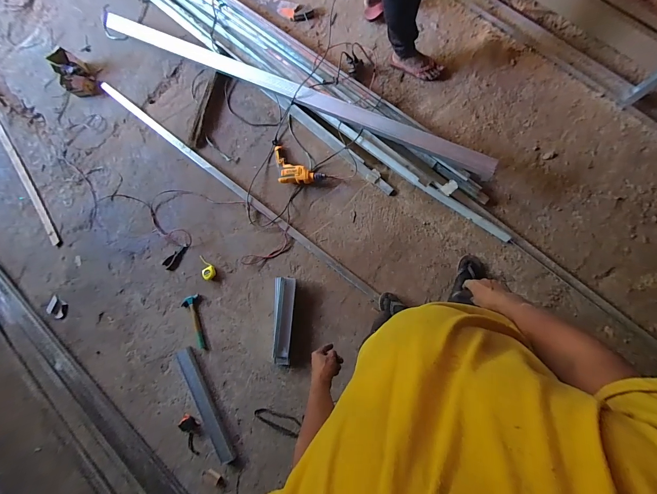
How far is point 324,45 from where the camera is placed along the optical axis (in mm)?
1548

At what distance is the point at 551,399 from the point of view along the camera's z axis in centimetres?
24.7

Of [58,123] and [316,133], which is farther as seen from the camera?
[58,123]

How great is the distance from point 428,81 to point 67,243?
2102mm

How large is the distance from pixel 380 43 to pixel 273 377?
68.66 inches

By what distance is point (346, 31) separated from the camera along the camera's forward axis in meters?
1.536

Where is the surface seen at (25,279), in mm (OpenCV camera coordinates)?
(-1740, 184, 1721)

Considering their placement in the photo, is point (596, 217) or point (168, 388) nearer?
point (596, 217)

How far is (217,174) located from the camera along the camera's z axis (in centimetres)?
156.4

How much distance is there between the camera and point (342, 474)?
25.0 cm

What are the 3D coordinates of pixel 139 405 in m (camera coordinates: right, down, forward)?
(-0.976, 0.816, 1.549)

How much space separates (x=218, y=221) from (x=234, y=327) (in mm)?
552

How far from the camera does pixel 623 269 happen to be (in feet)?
4.170

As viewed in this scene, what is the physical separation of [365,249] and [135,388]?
138.9 centimetres

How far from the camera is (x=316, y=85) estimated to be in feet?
4.817

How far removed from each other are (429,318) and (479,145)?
122.2 cm

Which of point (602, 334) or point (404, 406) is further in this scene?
point (602, 334)

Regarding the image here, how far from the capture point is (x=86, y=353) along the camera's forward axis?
1576 millimetres

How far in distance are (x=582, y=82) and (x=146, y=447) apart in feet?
8.755

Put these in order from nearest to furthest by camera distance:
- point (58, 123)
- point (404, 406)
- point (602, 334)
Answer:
point (404, 406)
point (602, 334)
point (58, 123)

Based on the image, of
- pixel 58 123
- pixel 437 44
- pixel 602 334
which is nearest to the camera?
pixel 602 334

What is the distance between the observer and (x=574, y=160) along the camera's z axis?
4.264 feet

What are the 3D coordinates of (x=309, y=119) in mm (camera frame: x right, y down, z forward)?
(-94, -629, 1483)
